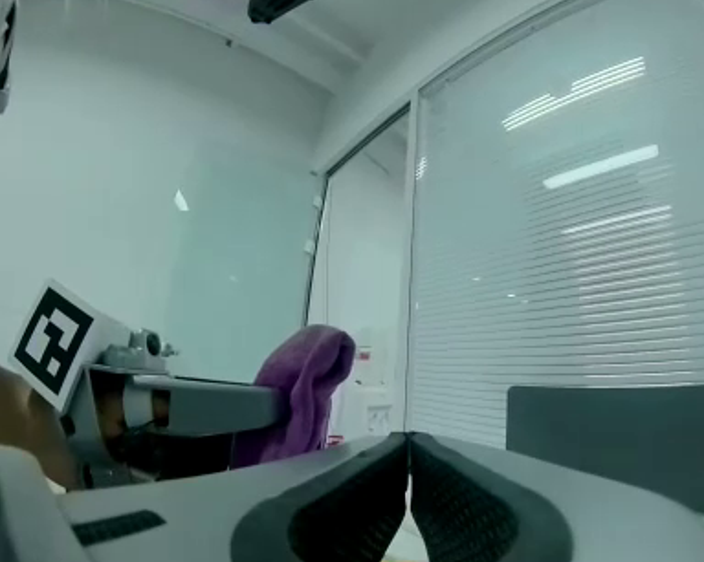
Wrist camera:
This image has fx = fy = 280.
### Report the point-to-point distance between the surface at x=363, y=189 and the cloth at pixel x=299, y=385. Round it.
177 cm

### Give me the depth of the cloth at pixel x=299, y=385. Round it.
17 cm

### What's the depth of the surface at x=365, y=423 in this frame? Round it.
186 cm

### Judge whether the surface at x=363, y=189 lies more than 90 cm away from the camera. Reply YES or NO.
YES

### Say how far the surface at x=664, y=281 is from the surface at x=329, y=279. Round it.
175 cm

